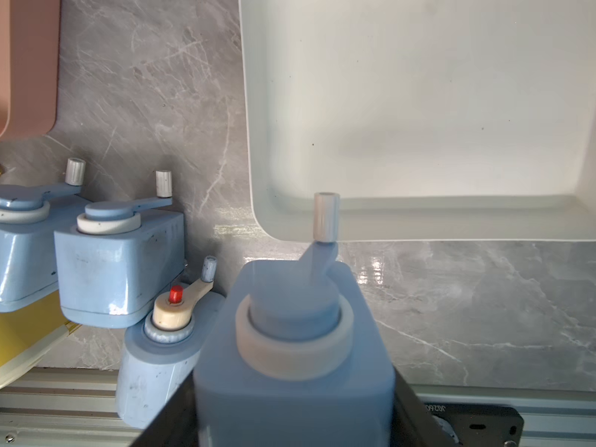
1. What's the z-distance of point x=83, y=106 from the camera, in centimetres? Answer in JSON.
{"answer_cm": 20.9}
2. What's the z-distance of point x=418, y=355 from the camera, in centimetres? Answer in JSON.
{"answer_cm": 25.6}
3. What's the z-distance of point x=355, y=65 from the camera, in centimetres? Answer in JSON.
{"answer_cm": 19.1}
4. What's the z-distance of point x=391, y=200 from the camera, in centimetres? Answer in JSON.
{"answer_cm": 21.6}
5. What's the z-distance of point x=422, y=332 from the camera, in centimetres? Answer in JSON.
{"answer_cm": 24.9}
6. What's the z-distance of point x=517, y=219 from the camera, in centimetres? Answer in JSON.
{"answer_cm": 20.6}
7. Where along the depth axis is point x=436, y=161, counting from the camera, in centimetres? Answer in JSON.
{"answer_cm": 20.6}
